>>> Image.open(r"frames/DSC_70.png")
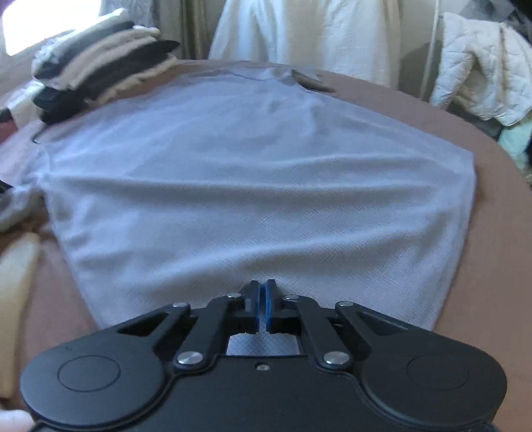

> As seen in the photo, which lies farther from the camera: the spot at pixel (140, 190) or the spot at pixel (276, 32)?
the spot at pixel (276, 32)
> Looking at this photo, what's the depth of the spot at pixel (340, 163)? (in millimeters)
251 mm
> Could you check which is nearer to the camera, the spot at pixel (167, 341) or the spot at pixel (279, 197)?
the spot at pixel (167, 341)
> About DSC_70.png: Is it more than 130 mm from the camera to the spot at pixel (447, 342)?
no
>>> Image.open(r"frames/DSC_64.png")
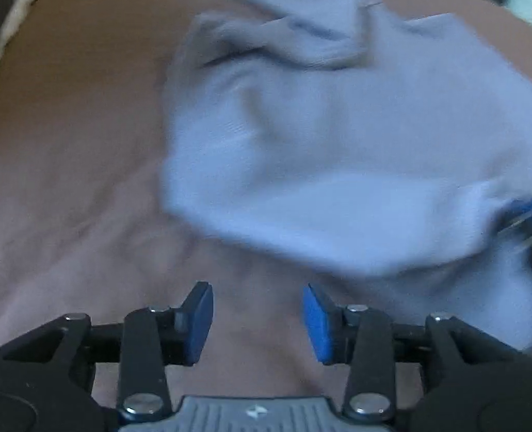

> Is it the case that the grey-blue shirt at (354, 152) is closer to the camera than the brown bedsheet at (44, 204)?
no
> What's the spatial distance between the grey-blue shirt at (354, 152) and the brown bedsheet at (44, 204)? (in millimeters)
243 mm
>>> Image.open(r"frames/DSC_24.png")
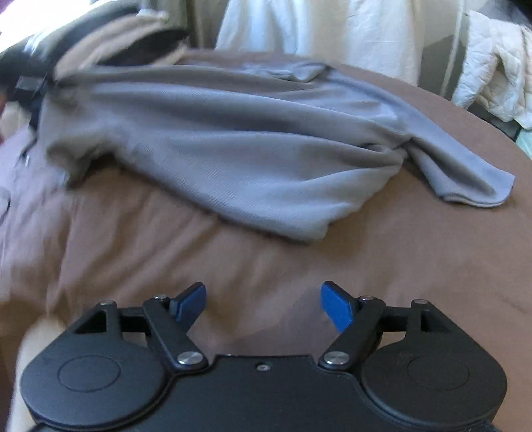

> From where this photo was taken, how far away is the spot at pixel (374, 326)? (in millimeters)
71 mm
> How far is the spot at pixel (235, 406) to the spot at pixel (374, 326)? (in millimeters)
52 mm
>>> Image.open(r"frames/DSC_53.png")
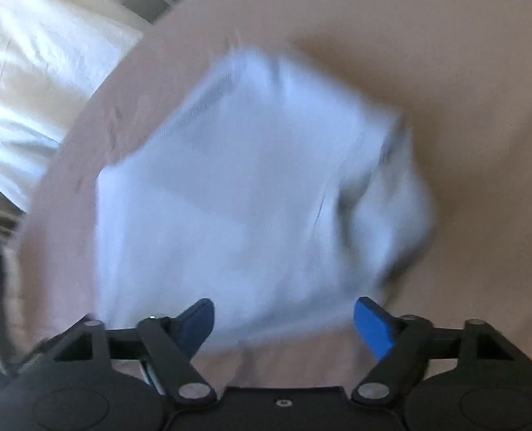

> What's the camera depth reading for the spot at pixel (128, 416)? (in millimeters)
43 mm
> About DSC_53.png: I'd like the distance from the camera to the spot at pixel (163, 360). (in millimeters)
67 mm
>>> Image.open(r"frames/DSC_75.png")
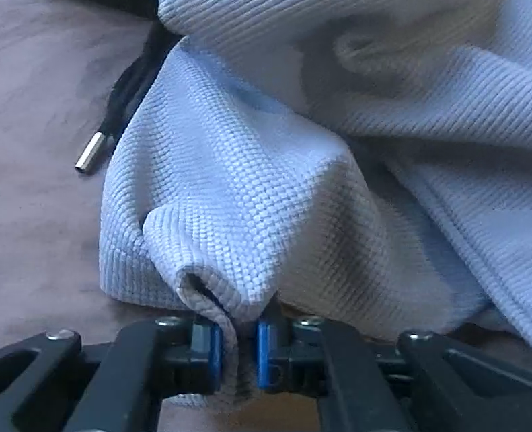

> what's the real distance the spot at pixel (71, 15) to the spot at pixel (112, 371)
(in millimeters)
259 mm
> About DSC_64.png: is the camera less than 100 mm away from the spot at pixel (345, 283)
no
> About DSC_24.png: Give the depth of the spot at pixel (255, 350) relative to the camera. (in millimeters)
146 mm
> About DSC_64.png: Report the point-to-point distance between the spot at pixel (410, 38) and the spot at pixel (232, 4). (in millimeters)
233 mm
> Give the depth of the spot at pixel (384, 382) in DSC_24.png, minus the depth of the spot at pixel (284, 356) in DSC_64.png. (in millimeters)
-166 mm
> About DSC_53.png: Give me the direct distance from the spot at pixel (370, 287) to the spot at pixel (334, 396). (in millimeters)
140 mm
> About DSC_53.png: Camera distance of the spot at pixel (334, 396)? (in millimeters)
54 mm
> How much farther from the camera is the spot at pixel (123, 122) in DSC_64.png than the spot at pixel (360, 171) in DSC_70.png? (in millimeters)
52 mm
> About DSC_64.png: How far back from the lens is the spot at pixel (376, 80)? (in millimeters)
369 mm
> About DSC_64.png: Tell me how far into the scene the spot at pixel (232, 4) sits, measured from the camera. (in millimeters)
419 mm
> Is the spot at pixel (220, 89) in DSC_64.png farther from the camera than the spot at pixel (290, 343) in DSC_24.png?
yes
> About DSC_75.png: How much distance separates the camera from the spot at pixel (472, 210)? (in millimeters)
171 mm
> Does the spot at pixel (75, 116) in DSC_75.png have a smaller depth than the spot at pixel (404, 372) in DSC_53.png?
no
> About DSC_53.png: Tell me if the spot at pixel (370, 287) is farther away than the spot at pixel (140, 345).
yes
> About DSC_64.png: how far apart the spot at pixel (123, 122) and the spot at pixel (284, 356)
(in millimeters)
222 mm
